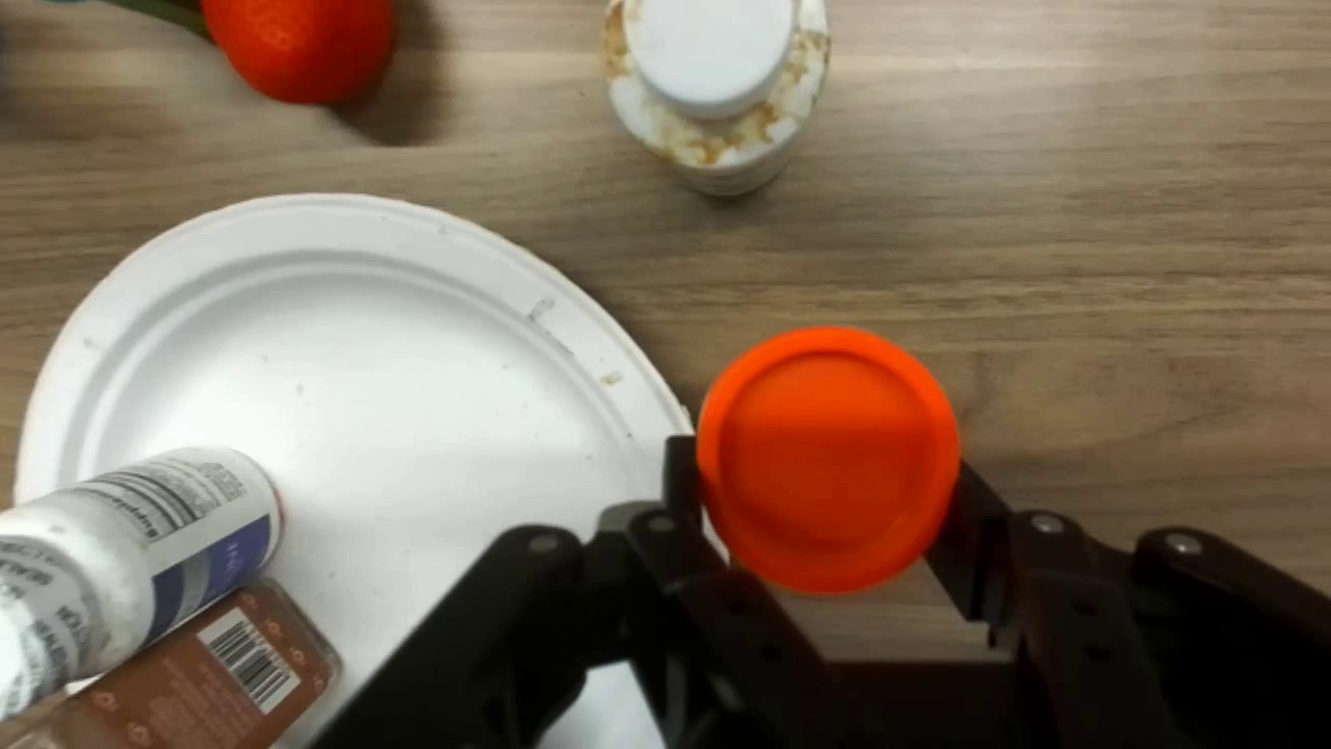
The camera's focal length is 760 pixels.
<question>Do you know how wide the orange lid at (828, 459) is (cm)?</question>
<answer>approximately 5.1 cm</answer>
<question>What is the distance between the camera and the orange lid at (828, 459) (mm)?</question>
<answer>approximately 150 mm</answer>
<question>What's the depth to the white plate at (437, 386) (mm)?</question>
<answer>approximately 229 mm</answer>
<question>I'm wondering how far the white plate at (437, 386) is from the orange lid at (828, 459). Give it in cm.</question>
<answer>approximately 12.9 cm</answer>
